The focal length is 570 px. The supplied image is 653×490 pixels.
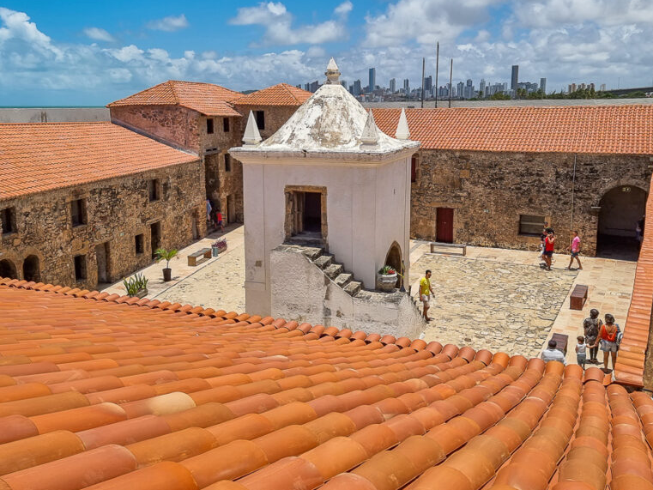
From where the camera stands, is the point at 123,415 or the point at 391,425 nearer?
the point at 123,415

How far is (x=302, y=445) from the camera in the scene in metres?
2.50

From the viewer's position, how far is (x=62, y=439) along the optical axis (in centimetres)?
206

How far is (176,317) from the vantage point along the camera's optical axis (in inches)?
281

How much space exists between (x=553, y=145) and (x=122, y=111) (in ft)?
57.4

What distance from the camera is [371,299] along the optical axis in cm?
1129

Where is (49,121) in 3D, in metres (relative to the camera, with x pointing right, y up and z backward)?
(-13.29, 5.93, -26.93)

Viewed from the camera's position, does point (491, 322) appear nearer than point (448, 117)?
Yes

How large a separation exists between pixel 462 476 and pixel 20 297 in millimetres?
6380

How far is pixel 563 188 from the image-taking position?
2128cm

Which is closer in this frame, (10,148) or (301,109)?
(301,109)

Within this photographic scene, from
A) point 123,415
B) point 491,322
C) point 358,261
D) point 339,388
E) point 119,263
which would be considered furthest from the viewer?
point 119,263

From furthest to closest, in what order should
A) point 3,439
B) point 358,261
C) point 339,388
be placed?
1. point 358,261
2. point 339,388
3. point 3,439

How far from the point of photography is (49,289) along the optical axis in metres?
8.59

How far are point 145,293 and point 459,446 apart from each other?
1533 centimetres

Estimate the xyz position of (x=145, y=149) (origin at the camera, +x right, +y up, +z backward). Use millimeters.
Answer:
(-6904, 3633, -21513)

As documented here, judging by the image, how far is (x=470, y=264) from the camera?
798 inches

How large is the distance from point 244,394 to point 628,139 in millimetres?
21363

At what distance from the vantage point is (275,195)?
12.3m

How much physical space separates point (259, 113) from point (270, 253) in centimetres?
1688

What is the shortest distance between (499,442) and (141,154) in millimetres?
19966

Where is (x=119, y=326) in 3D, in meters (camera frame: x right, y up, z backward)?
(-2.04, -0.80, -5.61)

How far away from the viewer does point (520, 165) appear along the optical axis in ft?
71.3
